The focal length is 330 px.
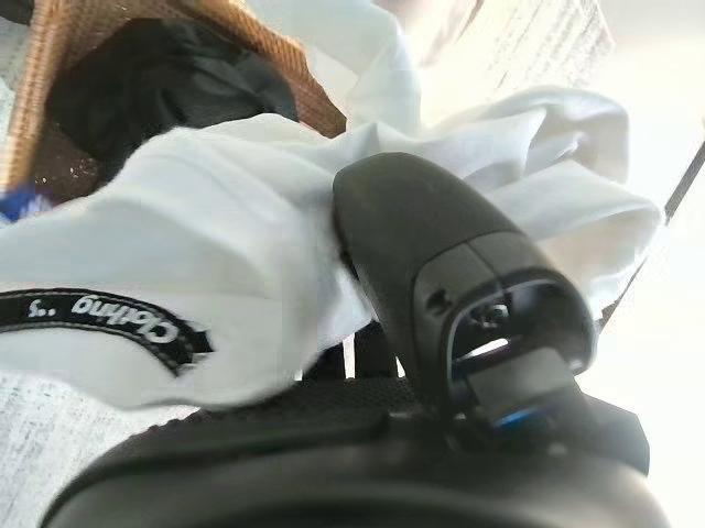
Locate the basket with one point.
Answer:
(66, 43)

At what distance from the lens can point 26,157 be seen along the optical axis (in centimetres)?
35.9

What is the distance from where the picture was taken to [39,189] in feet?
1.22

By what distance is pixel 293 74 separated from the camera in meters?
0.48

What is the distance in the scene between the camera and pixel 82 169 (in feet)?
1.27
